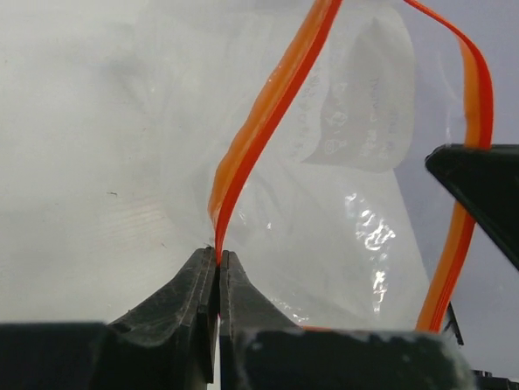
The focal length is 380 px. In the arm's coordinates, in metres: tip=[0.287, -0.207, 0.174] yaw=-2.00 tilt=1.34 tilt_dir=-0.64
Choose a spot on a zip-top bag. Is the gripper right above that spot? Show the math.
Zip-top bag: pixel (345, 219)
Where the gripper would land: (64, 299)
Error right in the picture ~ 0.370 m
Error up in the picture ~ 0.153 m
Picture right, in the arm's axes = (cos(yaw), sin(yaw)) = (cos(-2.00), sin(-2.00)) = (-0.416, -0.909)
Picture up, in the arm's axes = (-sin(yaw), cos(yaw)) = (0.909, -0.416)
Move = error right * picture right + error up * picture up = 0.370 * (-0.416, -0.909) + 0.153 * (0.909, -0.416) = (-0.015, -0.400) m
Goal = tip + move = (0.287, -0.207) + (-0.015, -0.400) = (0.272, -0.607) m
Length of the move = sqrt((-0.015)**2 + (-0.400)**2) = 0.400 m
Lined up (within 0.02 m)? 0.400 >= 0.02, so no
